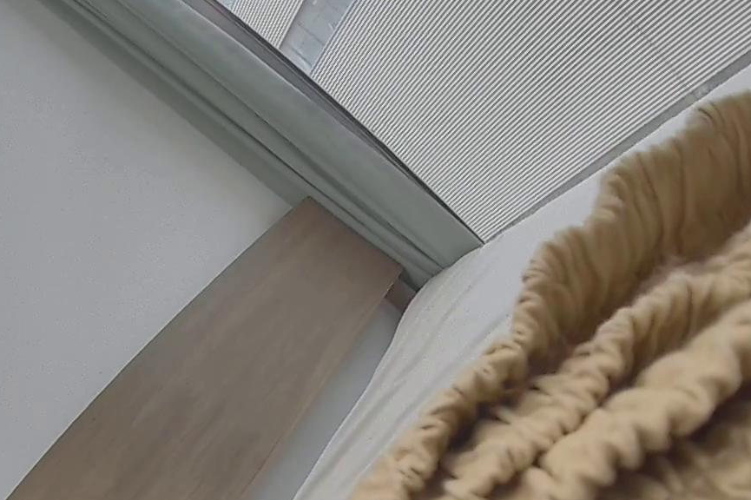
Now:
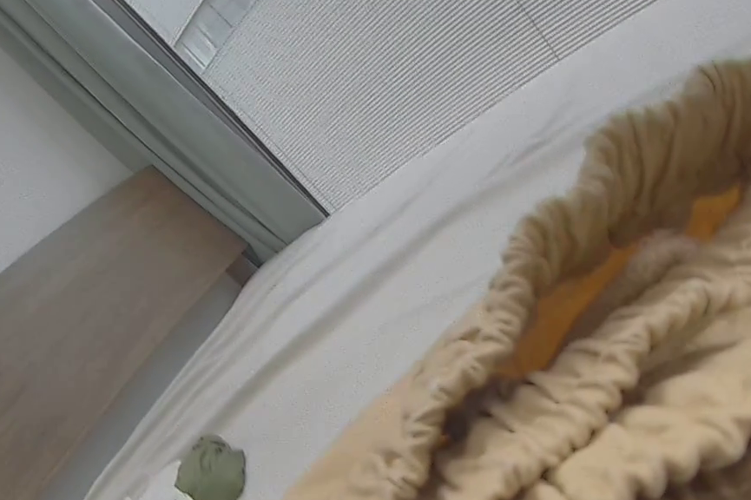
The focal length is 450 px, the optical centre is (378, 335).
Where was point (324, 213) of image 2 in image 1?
[478, 239]
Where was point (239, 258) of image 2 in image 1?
[396, 282]
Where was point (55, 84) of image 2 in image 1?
[210, 125]
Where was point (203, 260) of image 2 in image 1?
[366, 285]
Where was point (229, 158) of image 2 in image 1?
[388, 189]
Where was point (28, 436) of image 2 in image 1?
[226, 455]
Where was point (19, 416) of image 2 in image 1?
[217, 437]
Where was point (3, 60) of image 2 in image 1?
[153, 103]
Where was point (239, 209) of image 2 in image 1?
[396, 235]
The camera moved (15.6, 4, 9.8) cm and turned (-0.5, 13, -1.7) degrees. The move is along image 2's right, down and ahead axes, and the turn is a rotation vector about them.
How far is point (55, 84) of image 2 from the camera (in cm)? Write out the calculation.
In image 1: (210, 125)
Lens distortion: too large to triangulate
Estimated depth ≈ 102.7 cm
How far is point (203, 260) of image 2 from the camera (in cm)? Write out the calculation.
In image 1: (366, 285)
Lens distortion: too large to triangulate
Estimated depth ≈ 121.1 cm
